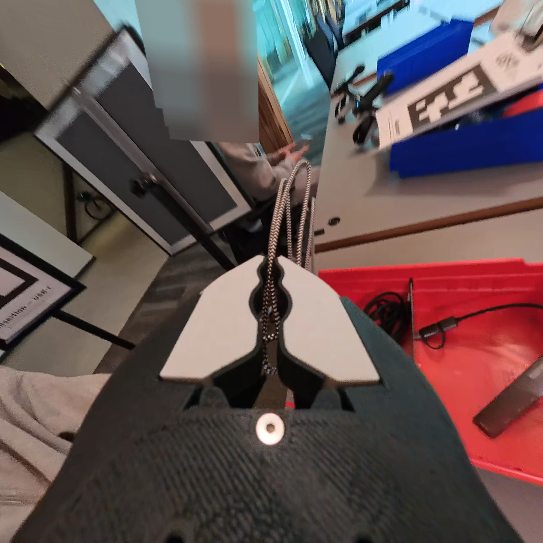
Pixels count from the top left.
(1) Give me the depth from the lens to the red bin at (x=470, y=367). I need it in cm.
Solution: Around 29.7 cm.
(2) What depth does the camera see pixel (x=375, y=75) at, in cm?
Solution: Around 122.0 cm.
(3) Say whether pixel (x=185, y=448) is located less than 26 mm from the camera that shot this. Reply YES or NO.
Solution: NO.
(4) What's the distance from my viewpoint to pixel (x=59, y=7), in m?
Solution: Around 2.678 m.
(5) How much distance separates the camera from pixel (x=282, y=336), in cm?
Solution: Around 7.8 cm.
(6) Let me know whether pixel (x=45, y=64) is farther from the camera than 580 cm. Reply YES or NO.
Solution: NO.
